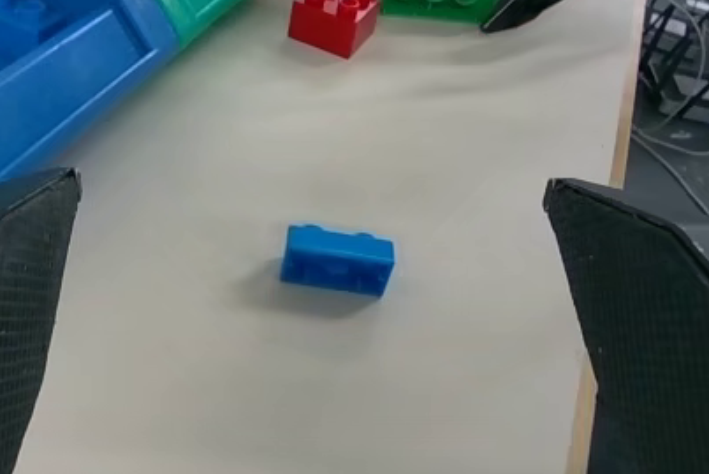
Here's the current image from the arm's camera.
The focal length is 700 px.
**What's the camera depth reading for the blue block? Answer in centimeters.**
~21 cm.

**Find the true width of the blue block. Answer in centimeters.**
~2 cm.

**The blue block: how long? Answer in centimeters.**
~3 cm.

